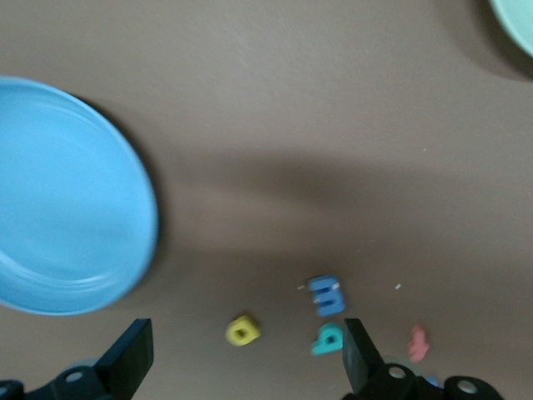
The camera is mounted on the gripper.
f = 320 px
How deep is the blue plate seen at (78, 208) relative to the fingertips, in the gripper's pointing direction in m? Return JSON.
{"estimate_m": 0.116}
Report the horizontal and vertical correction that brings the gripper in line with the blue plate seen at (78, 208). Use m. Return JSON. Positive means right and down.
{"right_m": -0.154, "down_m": -0.048}
